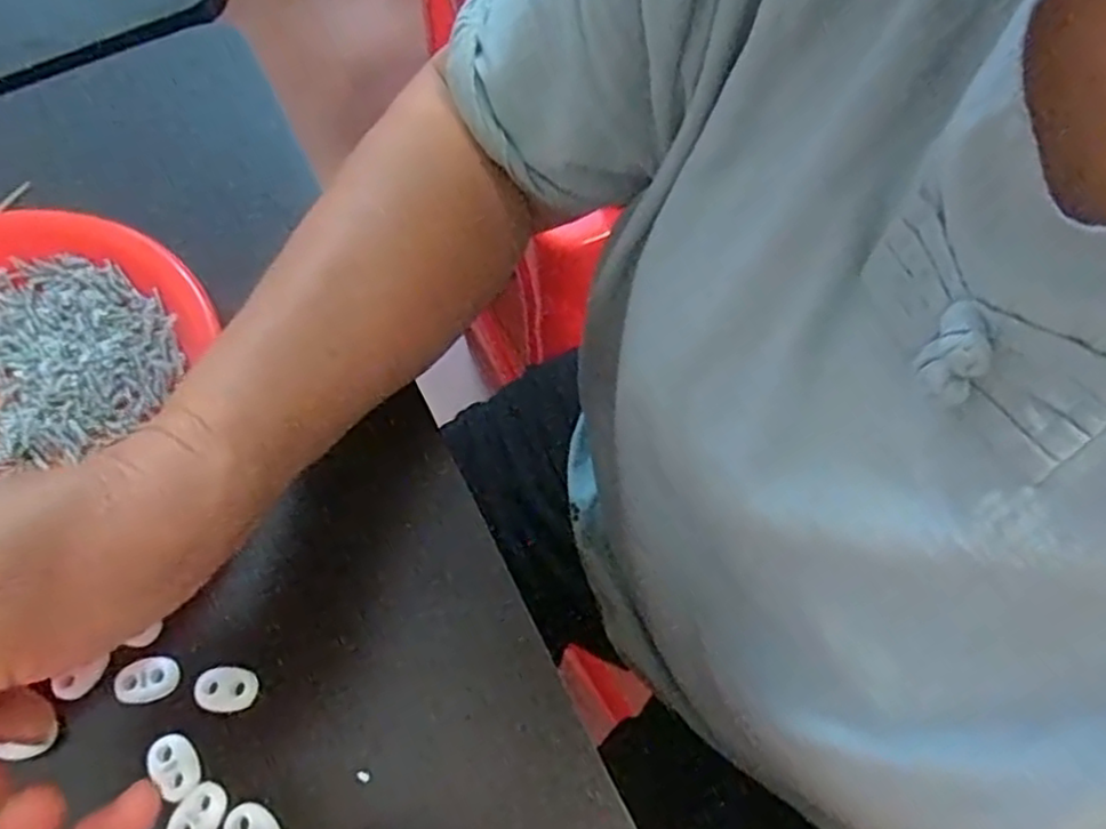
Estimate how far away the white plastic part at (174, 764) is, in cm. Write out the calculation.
Edge pixels: (157, 739), (190, 792)
Real size ≈ 2.2 cm
Size in pixels = sqrt((190 - 157)^2 + (792 - 739)^2) = 62 px
Focal length ≈ 760 px
Depth = focal length * real size / size in pixels = 760 * 2.2 / 62 = 27.0 cm
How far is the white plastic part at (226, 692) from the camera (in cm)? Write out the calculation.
Edge pixels: (193, 691), (259, 690)
Real size ≈ 2.4 cm
Size in pixels = sqrt((259 - 193)^2 + (691 - 690)^2) = 66 px
Depth = focal length * real size / size in pixels = 760 * 2.4 / 66 = 27.6 cm
